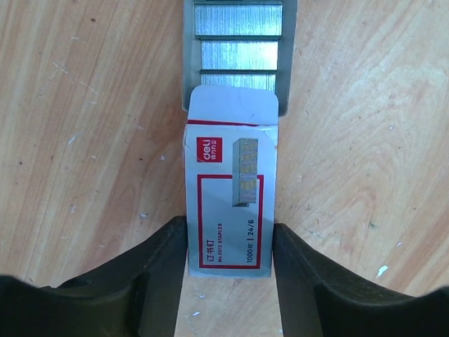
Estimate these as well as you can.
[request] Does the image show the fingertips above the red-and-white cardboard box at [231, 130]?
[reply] no
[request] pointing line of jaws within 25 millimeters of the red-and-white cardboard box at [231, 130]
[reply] no
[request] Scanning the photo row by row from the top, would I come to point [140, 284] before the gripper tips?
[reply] no
